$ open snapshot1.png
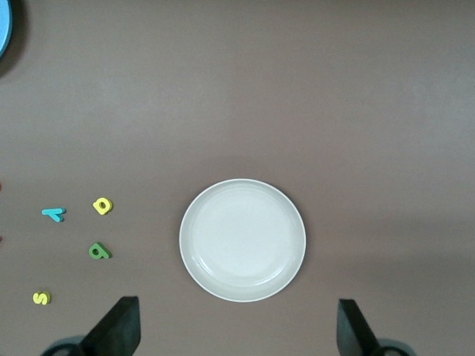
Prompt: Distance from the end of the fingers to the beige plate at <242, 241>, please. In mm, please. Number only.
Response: 386

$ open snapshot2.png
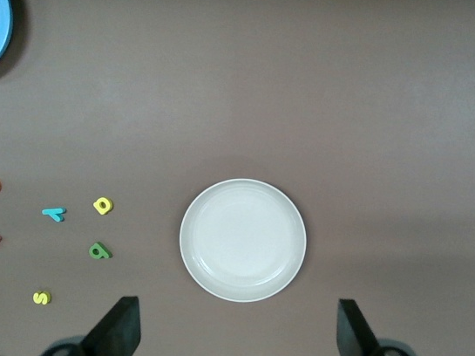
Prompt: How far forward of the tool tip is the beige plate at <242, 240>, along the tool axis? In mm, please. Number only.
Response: 377

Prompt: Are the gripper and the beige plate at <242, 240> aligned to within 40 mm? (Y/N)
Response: N.

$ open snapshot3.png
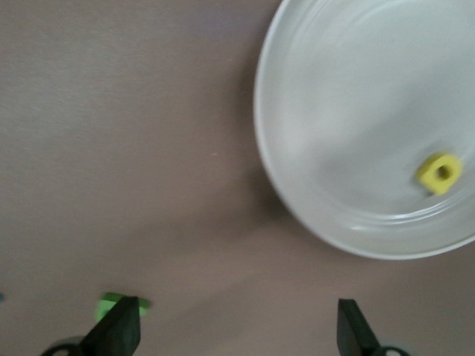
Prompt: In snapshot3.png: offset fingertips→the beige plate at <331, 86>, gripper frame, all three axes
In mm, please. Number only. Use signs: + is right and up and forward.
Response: (+52, +113, +52)

